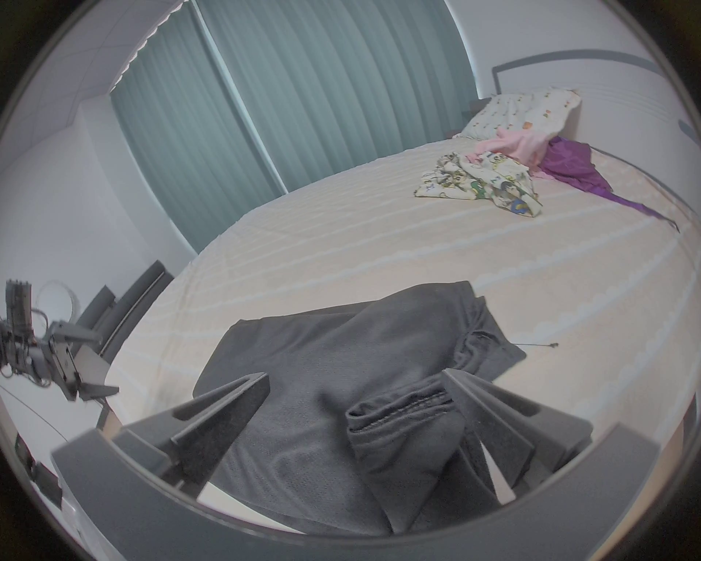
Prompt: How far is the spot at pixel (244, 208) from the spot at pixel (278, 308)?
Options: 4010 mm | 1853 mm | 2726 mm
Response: 1853 mm

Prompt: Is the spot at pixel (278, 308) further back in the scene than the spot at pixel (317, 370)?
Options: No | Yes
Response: Yes

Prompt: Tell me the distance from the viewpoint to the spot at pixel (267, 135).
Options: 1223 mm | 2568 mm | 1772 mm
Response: 1223 mm

